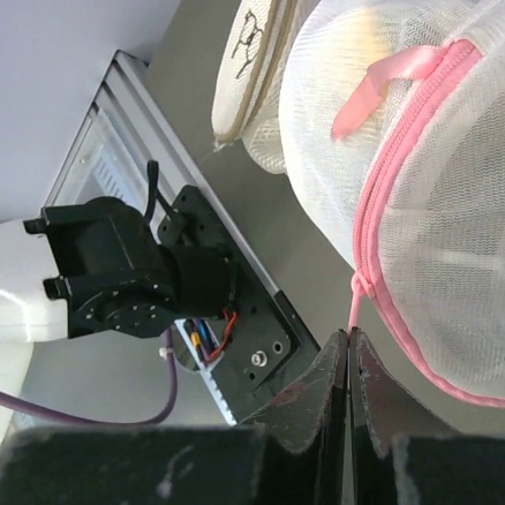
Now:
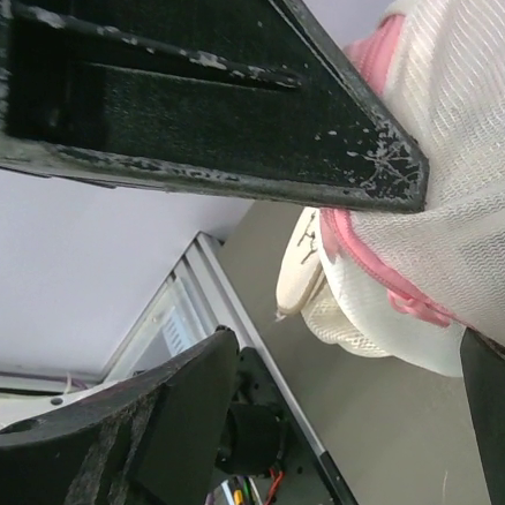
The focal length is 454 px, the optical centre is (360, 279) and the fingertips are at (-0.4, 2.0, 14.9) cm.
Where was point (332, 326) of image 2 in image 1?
[277, 153]
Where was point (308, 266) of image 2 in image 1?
[243, 80]
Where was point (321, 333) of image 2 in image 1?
[264, 162]
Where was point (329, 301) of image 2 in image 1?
[271, 123]
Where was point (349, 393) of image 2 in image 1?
[301, 230]
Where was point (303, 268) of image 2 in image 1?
[238, 82]
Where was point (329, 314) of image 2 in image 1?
[272, 139]
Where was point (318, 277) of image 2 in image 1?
[254, 89]
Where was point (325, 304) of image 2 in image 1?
[268, 128]
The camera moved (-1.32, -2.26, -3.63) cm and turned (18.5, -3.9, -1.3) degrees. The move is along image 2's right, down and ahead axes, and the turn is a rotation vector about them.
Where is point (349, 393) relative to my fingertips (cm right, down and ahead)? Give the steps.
Match in image 1: (301, 230)
Lens distortion: small
Without the rotation = (301, 230) rotated by (-18.5, 3.9, 1.3) degrees = (331, 377)
Disparity in x = 331 - 349 = -18 px
Pixels from centre = 331 - 360 = -29 px
Depth = (focal length * move right - pixels from centre * move ahead) / disparity = (454 * (-1.32) - (-29) * (-3.63)) / (-18) = (-599.28 - 105.27) / (-18) = -704.55 / (-18) = 39.1 cm
Right of the camera = (x - centre x) * depth / focal length = (349 - 360) * 39.1 / 454 = -0.9 cm
Down from the camera = (y - centre y) * depth / focal length = (393 - 279) * 39.1 / 454 = 9.8 cm
Offset = (right, down, depth) - fingertips = (-0.9, 9.8, 39.1) - (-0.4, 2.0, 14.9) = (-0.5, 7.8, 24.2) cm
Between the fingers? no
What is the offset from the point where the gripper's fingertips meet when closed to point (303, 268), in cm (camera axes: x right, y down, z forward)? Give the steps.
Match in image 1: (238, 82)
Lens distortion: small
Without the rotation = (238, 82) rotated by (-18.5, 3.9, 1.3) degrees = (282, 239)
Disparity in y = 239 - 268 = -29 px
Pixels from centre = 239 - 279 = -40 px
Depth = (focal length * move down - pixels from centre * move ahead) / disparity = (454 * (-2.26) - (-40) * (-3.63)) / (-29) = (-1026.04 - 145.2) / (-29) = -1171.24 / (-29) = 40.4 cm
Right of the camera = (x - centre x) * depth / focal length = (303 - 360) * 40.4 / 454 = -5.1 cm
Down from the camera = (y - centre y) * depth / focal length = (268 - 279) * 40.4 / 454 = -1.0 cm
Offset = (right, down, depth) - fingertips = (-5.1, -1.0, 40.4) - (-0.4, 2.0, 14.9) = (-4.7, -3.0, 25.5) cm
Between the fingers? no
